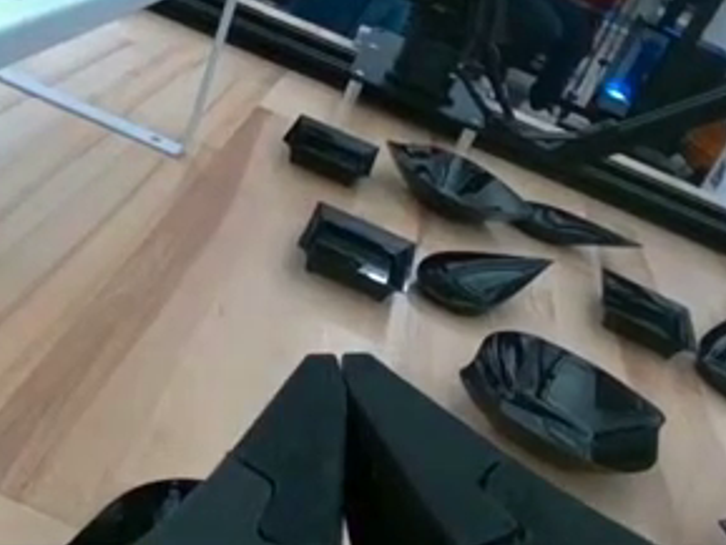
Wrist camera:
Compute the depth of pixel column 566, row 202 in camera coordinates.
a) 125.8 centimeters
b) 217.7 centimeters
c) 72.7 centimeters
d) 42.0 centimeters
c) 72.7 centimeters
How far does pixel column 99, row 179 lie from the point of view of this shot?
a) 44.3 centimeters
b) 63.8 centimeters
a) 44.3 centimeters
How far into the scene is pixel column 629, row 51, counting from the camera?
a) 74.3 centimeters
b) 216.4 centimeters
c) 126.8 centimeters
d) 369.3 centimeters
d) 369.3 centimeters
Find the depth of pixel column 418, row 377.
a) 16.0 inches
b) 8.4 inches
a) 16.0 inches
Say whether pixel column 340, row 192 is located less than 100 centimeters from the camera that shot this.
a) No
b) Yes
b) Yes
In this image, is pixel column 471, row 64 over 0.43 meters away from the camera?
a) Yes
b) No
a) Yes
